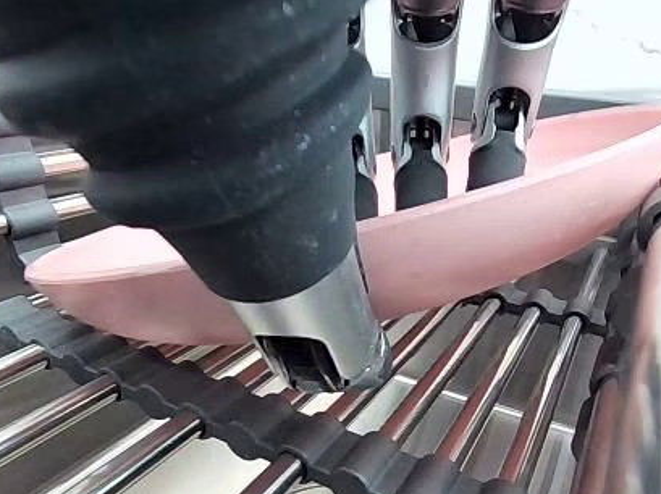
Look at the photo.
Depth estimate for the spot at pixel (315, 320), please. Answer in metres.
0.076 metres
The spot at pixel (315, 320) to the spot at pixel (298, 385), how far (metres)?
0.028 metres
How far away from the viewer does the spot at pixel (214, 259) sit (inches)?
2.5 inches
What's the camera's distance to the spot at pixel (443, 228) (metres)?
0.091 metres
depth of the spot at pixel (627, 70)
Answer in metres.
0.361 metres
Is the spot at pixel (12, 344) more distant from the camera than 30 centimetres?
no
